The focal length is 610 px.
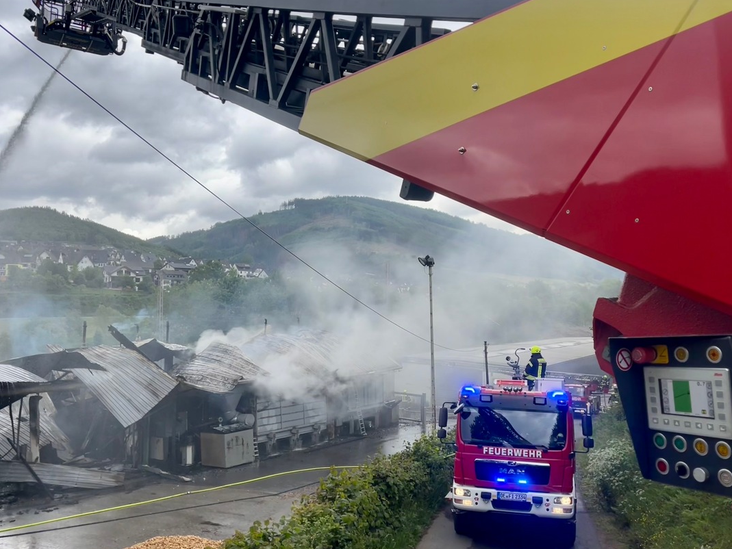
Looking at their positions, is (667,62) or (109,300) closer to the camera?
(667,62)

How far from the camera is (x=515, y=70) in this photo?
269 centimetres

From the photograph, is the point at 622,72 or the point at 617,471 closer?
the point at 622,72

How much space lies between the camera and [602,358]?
2.99 metres

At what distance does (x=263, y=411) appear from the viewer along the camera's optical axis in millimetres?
21755

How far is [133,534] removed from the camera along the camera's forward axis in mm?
11996

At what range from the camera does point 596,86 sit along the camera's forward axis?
253cm

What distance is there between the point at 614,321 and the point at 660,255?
54cm

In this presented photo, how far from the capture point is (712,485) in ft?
7.90

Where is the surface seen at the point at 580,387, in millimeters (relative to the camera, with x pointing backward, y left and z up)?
(-19565, -6833, -3621)

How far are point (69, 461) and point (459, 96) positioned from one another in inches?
739

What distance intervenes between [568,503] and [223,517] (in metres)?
7.76

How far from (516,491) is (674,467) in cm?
758

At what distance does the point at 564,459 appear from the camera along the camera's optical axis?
965 cm

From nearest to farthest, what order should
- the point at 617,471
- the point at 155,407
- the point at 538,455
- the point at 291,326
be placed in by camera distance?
the point at 538,455 < the point at 617,471 < the point at 155,407 < the point at 291,326

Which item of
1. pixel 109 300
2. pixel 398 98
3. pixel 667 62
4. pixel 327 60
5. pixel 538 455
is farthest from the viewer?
pixel 109 300

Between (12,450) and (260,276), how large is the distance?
44619 mm

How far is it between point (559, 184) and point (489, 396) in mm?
8215

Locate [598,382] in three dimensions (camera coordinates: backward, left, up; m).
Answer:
(-25.64, -9.69, -4.54)

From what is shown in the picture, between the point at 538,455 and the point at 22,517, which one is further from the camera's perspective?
the point at 22,517

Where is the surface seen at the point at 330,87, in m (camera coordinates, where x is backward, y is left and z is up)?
(-3.25, 0.19, 0.99)

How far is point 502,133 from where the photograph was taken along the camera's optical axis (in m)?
2.66

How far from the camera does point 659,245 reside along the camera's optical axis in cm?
238
